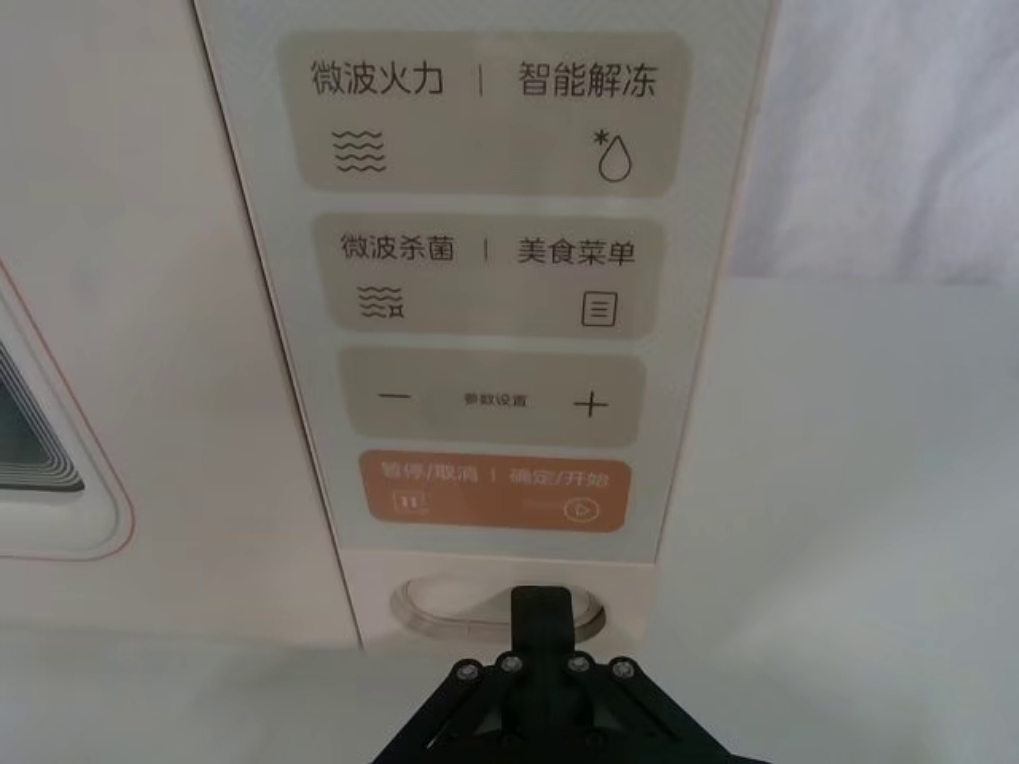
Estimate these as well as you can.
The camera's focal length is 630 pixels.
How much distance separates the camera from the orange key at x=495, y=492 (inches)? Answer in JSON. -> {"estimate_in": 5.5}
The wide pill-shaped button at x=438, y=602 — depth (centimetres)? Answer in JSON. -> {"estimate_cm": 16.7}
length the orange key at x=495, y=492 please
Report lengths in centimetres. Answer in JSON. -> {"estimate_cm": 5.9}
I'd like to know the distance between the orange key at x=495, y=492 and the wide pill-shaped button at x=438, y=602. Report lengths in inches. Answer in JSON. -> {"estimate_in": 1.9}
